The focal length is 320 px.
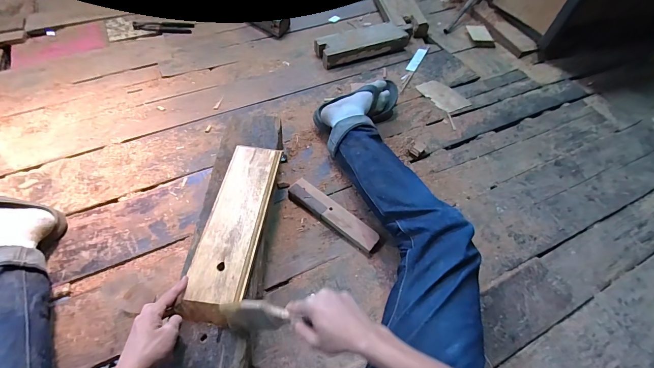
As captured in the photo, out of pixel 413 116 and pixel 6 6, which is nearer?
pixel 413 116

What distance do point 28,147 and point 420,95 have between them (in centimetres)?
113.8

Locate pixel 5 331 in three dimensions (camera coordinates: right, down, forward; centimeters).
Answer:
(-47.3, 21.7, 46.7)

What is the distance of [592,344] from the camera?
62.8cm

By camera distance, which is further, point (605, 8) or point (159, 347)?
point (605, 8)

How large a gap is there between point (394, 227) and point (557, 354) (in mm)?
400

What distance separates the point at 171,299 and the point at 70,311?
271 mm

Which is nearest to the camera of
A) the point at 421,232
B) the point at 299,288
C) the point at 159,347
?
the point at 159,347

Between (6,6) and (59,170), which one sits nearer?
(59,170)

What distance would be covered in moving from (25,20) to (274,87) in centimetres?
98.9

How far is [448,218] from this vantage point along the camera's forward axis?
22.18 inches

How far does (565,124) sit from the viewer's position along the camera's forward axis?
3.354 ft

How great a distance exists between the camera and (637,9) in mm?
1097

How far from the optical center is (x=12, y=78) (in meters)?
0.99

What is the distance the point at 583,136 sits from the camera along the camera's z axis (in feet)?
3.25

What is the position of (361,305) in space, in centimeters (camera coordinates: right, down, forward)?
(7.1, 24.8, 64.8)

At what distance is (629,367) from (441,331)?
1.496 feet

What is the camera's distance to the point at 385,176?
68.1cm

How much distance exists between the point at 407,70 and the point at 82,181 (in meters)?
1.03

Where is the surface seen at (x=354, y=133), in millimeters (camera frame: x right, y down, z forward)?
(67, -121, 762)

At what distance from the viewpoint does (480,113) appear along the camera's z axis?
1027mm

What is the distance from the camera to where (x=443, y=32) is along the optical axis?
1.28 m

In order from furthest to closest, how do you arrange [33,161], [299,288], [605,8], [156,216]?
[605,8], [33,161], [156,216], [299,288]
